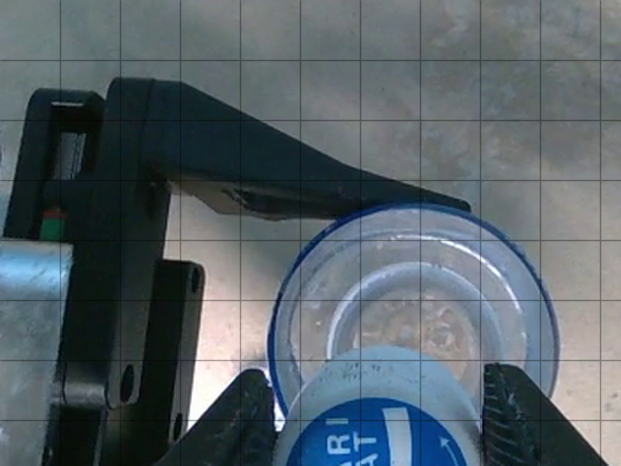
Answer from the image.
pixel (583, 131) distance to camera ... 0.252 m
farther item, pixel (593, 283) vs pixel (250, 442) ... Pixel (593, 283)
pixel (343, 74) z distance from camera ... 0.275 m
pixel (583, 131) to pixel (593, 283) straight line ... 0.058 m
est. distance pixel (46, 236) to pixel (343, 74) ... 0.156 m
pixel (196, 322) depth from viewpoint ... 0.203 m
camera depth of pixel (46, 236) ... 0.151 m
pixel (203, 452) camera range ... 0.072 m
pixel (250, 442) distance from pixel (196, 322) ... 0.122 m
